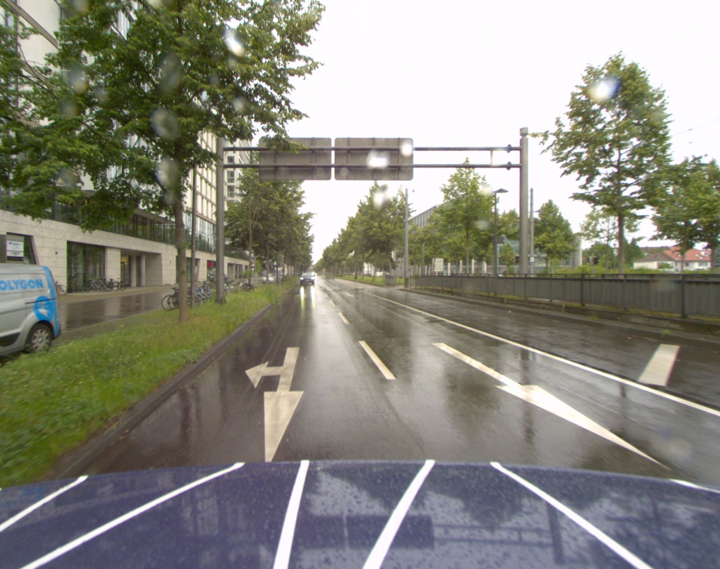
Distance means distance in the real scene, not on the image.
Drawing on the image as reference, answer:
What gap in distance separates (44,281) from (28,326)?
1046 millimetres

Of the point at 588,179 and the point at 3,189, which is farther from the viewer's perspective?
the point at 588,179

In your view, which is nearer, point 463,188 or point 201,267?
point 463,188

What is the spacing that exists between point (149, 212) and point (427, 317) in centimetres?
971

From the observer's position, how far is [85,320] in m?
12.2

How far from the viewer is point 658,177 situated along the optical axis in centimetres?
1002

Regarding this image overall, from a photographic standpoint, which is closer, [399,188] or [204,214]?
[399,188]

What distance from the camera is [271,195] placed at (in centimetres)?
2747

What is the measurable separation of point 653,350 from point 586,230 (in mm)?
41628

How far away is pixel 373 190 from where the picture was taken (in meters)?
39.4

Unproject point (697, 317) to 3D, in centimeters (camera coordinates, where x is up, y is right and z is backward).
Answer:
(-66, 669, -867)

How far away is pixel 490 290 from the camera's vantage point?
17.2 m

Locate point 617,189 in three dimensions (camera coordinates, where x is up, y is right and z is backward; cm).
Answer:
(263, 694, -1136)

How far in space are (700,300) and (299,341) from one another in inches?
333

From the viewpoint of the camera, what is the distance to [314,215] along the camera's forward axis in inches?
1542

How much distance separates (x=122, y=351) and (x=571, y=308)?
12403 millimetres

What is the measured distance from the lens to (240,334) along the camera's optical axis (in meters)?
9.59

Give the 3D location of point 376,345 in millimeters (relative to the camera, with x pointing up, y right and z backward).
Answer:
(-1391, 287, -8660)

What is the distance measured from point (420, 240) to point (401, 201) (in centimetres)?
3393

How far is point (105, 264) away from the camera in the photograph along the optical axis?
27.4m

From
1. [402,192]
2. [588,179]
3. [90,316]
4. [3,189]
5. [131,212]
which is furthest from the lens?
[402,192]

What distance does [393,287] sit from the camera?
34.5 meters

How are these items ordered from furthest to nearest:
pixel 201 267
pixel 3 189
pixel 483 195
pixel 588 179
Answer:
pixel 201 267, pixel 483 195, pixel 588 179, pixel 3 189
